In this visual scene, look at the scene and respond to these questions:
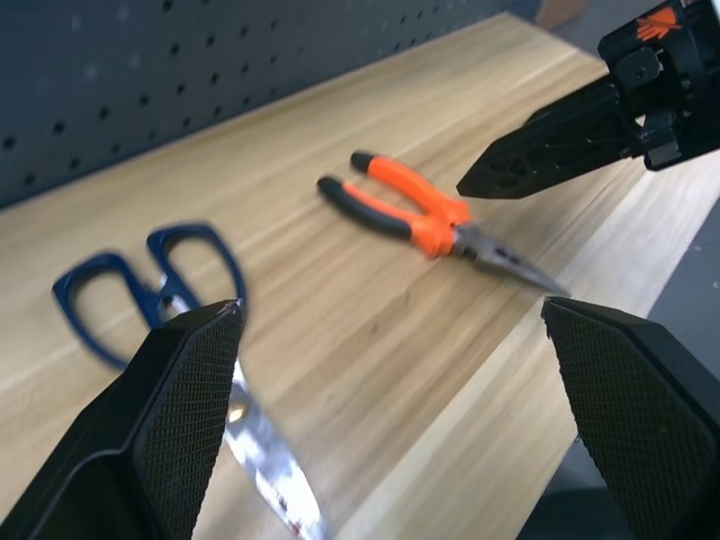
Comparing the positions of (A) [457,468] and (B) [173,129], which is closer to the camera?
(A) [457,468]

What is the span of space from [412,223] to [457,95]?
0.618ft

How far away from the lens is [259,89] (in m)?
0.318

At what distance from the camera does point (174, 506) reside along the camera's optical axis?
2.64 inches

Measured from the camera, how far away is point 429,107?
0.367 meters

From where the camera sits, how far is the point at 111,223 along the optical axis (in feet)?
0.797

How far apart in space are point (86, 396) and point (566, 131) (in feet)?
0.766

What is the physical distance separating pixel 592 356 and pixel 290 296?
169mm

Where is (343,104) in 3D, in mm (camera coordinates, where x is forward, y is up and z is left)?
(349, 133, 13)

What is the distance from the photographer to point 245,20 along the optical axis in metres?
0.272

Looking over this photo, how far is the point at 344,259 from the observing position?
25.4 cm

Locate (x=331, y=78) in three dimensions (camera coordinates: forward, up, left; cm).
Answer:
(36.6, 16.1, 2.3)

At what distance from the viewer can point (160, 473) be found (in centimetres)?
6.3

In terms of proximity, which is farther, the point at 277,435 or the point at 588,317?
the point at 277,435

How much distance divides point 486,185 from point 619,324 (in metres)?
0.169

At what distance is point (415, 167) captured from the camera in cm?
31.5

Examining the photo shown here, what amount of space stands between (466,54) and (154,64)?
30.7cm

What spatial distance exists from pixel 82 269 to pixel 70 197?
0.059 m

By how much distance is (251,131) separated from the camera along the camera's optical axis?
309 millimetres

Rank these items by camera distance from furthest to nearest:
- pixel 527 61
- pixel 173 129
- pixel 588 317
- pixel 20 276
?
1. pixel 527 61
2. pixel 173 129
3. pixel 20 276
4. pixel 588 317

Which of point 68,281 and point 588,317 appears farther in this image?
point 68,281

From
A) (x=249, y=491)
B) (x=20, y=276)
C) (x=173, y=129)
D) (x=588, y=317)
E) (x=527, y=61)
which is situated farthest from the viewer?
(x=527, y=61)

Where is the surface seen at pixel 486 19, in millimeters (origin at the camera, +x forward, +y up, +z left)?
(497, 287, -143)
